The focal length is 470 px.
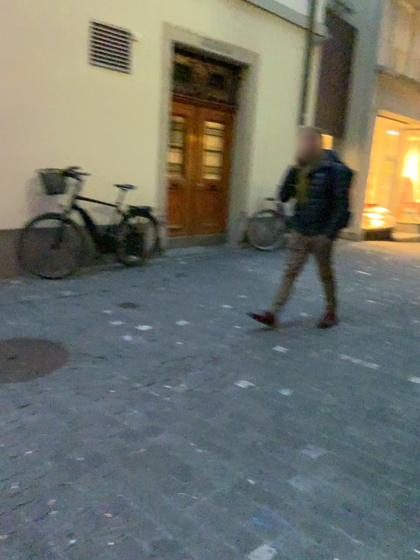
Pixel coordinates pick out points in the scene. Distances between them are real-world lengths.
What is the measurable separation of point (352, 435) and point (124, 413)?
1170mm

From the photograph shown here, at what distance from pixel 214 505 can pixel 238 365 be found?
1.39m

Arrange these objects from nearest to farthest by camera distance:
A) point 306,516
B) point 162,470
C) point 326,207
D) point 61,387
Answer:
point 306,516, point 162,470, point 61,387, point 326,207

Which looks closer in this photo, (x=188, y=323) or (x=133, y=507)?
(x=133, y=507)

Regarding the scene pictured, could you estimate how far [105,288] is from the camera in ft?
15.7

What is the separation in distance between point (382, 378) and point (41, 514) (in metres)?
2.17

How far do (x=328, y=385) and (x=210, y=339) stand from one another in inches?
41.6

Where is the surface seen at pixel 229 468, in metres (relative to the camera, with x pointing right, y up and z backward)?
(0.09, -0.84, -2.02)

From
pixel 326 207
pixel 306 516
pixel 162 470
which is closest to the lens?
pixel 306 516

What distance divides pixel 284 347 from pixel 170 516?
1.93 metres

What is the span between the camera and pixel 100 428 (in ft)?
7.60

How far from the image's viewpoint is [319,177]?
3.71m

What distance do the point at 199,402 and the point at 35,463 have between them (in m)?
0.91

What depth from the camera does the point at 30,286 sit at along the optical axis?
4.70 metres

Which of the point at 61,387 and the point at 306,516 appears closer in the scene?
the point at 306,516

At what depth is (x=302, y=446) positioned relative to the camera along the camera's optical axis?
7.21ft

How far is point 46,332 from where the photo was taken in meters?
3.58

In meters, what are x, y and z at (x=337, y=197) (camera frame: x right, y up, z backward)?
(1.05, 0.63, -3.84)

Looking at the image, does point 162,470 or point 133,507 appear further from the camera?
point 162,470

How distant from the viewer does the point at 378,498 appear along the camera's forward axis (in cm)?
185

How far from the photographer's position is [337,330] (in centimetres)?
395

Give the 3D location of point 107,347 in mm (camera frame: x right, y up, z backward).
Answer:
(-735, -533, -3355)

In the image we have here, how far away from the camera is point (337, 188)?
380 cm
